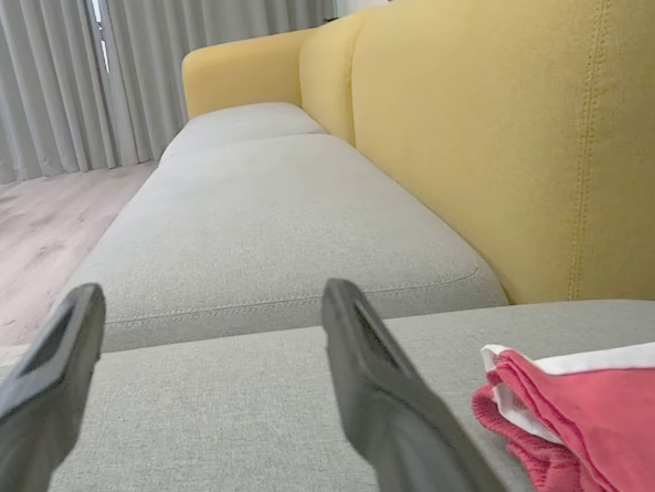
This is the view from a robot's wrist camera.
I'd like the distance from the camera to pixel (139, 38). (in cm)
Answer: 333.1 centimeters.
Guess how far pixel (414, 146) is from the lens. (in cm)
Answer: 102.8 centimeters.
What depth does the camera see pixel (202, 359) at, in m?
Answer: 0.423 meters.
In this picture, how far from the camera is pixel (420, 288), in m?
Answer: 0.641 meters.
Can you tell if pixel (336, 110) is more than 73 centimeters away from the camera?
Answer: Yes.
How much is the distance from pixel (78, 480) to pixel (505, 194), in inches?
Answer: 22.1 inches.
